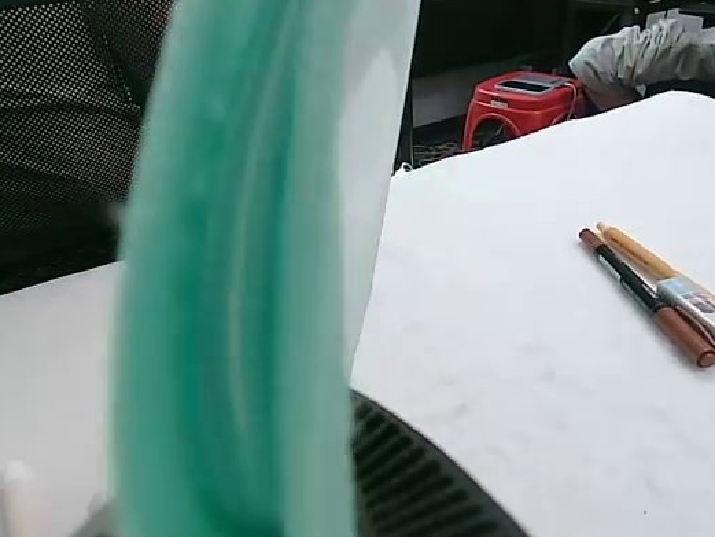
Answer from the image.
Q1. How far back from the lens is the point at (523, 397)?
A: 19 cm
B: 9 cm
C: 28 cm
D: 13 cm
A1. C

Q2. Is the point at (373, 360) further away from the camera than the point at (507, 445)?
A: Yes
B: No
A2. A

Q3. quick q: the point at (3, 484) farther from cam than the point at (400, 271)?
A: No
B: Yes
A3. A

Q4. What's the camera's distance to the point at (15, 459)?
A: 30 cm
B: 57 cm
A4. A

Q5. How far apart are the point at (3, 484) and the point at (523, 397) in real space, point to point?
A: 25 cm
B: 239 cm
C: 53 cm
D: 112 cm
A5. A

